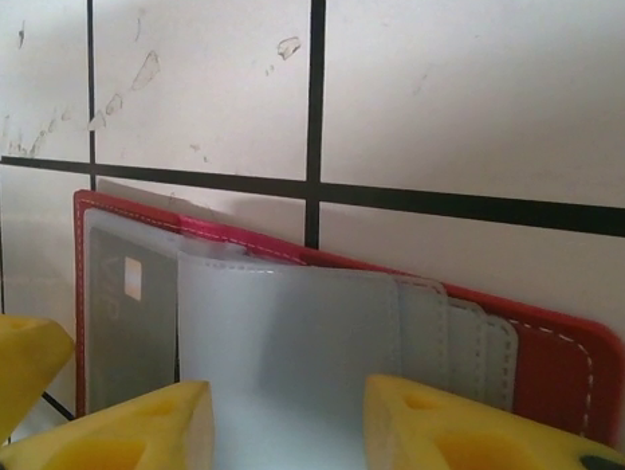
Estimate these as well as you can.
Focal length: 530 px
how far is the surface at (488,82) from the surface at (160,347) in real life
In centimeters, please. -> 10 centimetres.
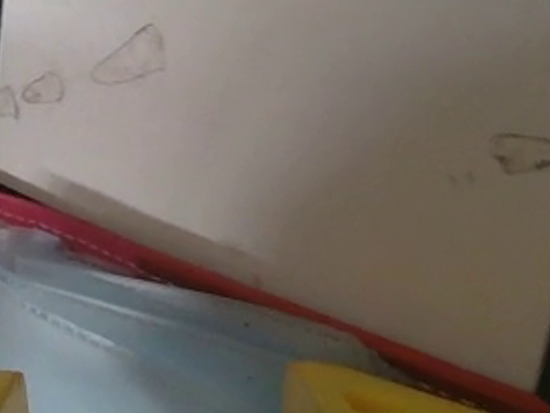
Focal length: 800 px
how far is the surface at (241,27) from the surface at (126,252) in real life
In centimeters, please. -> 4 centimetres.
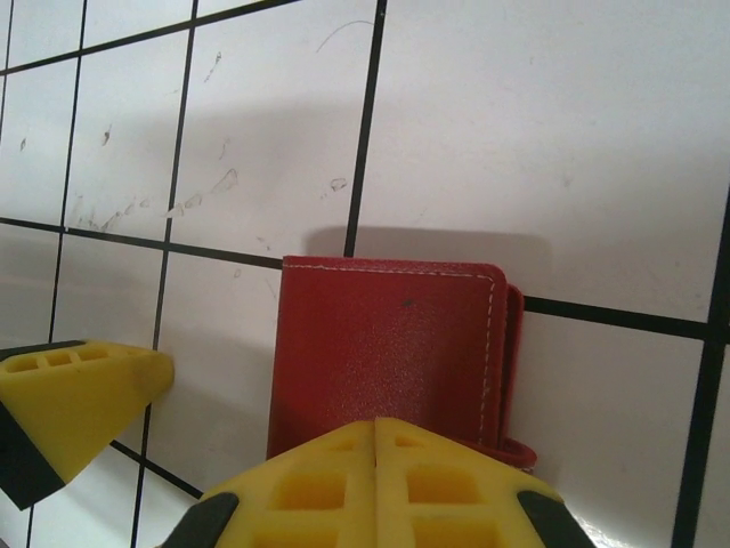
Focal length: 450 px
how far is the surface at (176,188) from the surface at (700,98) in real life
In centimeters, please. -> 19 centimetres.
